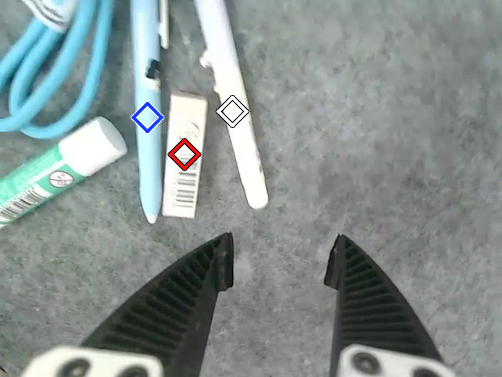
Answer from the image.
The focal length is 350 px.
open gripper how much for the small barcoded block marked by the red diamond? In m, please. 0.016 m
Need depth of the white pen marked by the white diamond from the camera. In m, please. 0.168 m
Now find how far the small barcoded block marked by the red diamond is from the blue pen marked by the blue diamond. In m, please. 0.024 m
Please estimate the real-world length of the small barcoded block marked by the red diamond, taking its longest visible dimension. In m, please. 0.060 m
